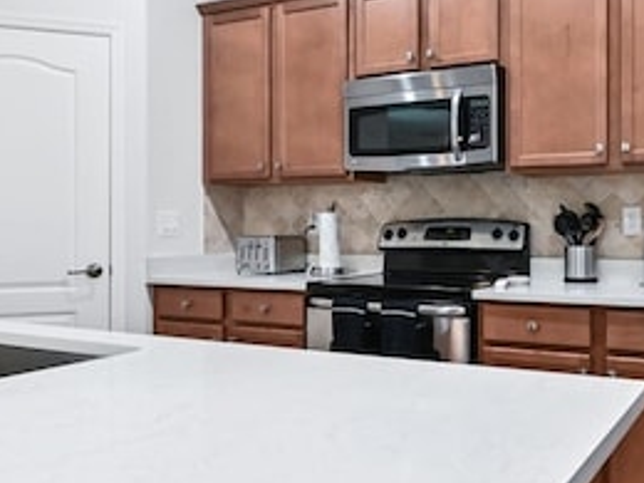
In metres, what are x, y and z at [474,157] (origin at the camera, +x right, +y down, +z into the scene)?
(0.64, -0.35, 3.08)

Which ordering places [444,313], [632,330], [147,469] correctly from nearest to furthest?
[147,469]
[632,330]
[444,313]

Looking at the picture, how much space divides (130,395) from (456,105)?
2231mm

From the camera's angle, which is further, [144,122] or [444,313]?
[144,122]

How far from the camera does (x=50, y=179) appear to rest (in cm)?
380

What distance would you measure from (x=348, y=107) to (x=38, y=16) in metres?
1.48

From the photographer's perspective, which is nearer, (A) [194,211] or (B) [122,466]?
(B) [122,466]

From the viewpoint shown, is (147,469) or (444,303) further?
(444,303)

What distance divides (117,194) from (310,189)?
0.94m

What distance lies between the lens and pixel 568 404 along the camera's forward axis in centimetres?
102

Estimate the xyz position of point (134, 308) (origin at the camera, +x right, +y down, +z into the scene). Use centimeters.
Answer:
(-86, 32, 389)

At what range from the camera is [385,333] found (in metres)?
3.08

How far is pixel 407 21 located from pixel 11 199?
1.96m

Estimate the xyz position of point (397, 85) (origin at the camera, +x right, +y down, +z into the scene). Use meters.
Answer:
(0.35, -0.69, 3.33)

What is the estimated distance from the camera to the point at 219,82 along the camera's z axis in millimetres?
4104

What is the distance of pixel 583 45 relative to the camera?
2.81m

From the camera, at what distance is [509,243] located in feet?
10.7

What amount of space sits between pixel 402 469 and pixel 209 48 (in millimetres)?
3638

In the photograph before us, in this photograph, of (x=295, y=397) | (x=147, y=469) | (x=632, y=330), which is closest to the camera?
(x=147, y=469)

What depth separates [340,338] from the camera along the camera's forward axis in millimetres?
3255

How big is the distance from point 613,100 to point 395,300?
1177 millimetres

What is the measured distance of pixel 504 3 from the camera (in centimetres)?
305

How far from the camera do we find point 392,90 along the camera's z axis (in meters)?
3.35
